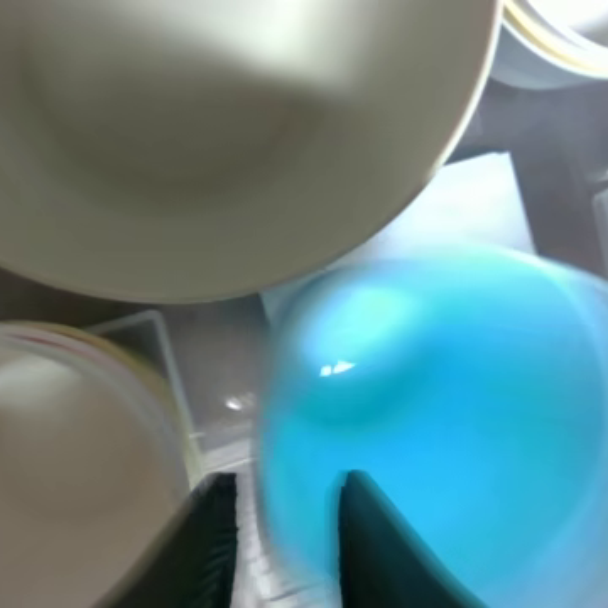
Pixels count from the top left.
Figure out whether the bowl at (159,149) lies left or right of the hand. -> The bowl at (159,149)? left.
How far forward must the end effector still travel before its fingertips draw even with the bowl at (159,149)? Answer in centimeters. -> 12.5 cm from the fingertips.
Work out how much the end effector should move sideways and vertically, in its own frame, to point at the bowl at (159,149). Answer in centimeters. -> Move the gripper 4.0 cm left and 3.7 cm up.
